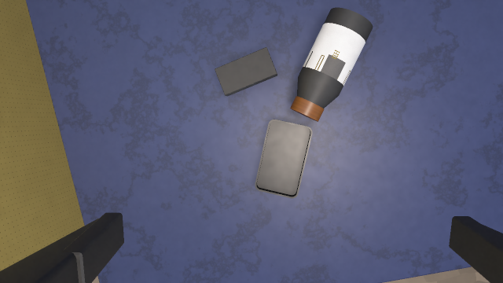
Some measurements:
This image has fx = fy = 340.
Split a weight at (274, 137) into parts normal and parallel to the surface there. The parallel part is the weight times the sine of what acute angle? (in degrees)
0

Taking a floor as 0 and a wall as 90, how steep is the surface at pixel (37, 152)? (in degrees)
90

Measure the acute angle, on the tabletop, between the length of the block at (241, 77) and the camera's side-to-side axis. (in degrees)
22

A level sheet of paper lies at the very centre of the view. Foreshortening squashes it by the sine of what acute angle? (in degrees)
84

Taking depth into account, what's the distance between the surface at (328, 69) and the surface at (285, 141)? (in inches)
3

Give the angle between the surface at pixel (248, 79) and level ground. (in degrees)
0

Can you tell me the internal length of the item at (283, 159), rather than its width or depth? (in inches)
3

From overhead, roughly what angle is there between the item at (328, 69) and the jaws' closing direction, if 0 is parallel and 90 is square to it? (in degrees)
65

